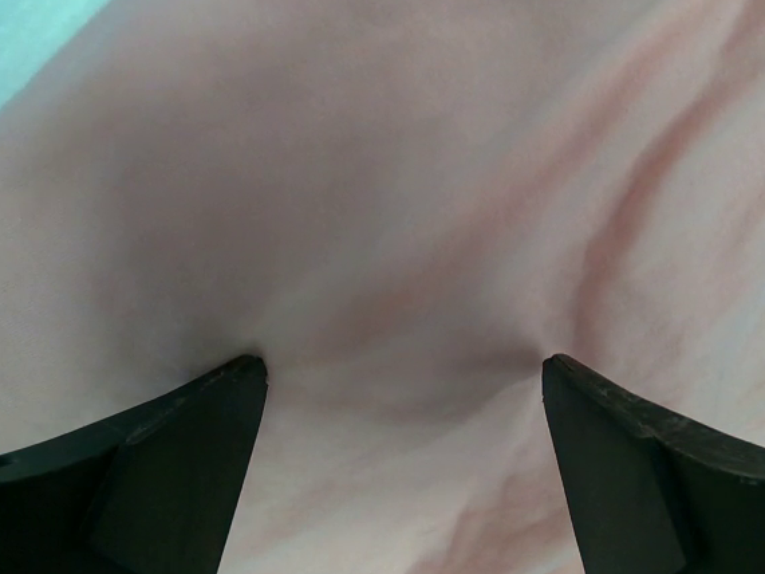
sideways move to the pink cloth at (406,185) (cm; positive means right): +0.3
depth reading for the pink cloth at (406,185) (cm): 12.4
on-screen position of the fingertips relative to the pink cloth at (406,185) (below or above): below
